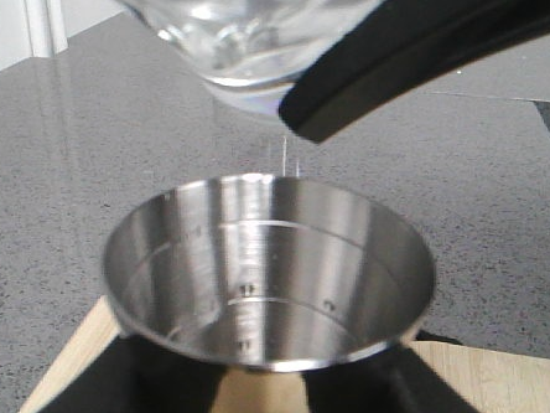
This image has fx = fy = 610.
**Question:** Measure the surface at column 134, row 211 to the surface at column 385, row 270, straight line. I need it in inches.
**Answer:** Approximately 1.6 in

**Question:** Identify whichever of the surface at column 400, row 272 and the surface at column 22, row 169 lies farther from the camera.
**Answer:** The surface at column 22, row 169

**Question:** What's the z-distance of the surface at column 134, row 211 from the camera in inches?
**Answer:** Approximately 3.7 in

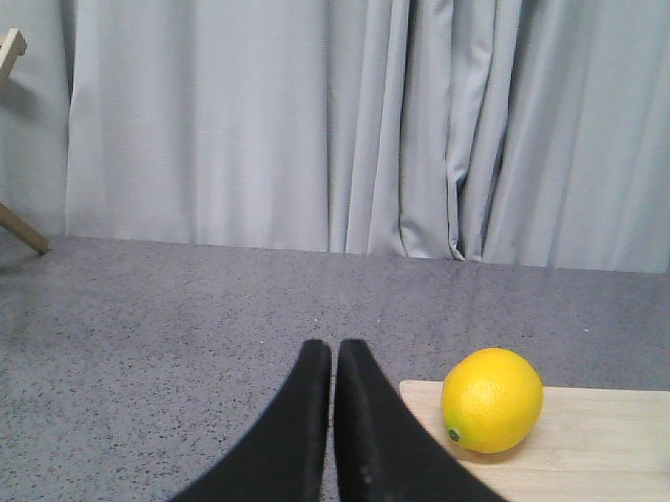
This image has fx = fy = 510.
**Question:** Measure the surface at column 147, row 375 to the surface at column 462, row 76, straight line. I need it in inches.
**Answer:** Approximately 20.3 in

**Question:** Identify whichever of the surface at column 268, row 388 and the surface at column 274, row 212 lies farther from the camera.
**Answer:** The surface at column 274, row 212

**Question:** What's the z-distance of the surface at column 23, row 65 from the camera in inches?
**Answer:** Approximately 25.9 in

